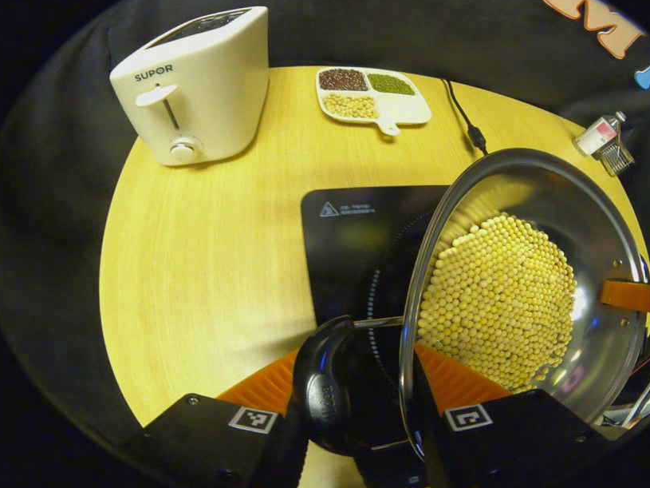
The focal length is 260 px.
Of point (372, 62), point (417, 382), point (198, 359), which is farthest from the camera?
point (372, 62)

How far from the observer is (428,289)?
0.556ft

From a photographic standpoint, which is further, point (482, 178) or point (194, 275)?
point (194, 275)

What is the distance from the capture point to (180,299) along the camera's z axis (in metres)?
0.20

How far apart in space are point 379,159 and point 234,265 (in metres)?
0.20

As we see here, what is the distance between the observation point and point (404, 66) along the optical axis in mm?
336

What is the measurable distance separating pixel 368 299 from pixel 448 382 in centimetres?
9.2

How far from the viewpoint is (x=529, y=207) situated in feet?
0.57

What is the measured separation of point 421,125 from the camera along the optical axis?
296mm

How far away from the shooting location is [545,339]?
5.78 inches

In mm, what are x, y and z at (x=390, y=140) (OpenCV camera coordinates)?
(76, -142, 279)

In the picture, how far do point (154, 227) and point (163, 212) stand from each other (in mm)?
19

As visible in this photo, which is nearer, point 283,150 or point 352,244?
point 352,244

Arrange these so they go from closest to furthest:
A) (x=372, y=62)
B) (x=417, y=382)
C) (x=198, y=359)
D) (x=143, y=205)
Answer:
(x=417, y=382)
(x=198, y=359)
(x=143, y=205)
(x=372, y=62)

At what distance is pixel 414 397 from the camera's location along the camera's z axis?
0.09m

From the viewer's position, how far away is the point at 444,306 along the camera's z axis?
165 mm

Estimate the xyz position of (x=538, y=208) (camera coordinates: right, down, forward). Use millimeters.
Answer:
(192, -36, 169)

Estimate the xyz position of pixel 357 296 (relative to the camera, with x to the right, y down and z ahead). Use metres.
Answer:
(0.022, 0.041, 0.171)

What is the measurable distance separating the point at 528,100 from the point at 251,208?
66.5cm

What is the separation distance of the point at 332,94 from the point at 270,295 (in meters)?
0.29

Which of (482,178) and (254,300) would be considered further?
(254,300)

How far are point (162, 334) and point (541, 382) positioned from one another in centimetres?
34.6

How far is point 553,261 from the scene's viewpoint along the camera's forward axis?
17.2 centimetres
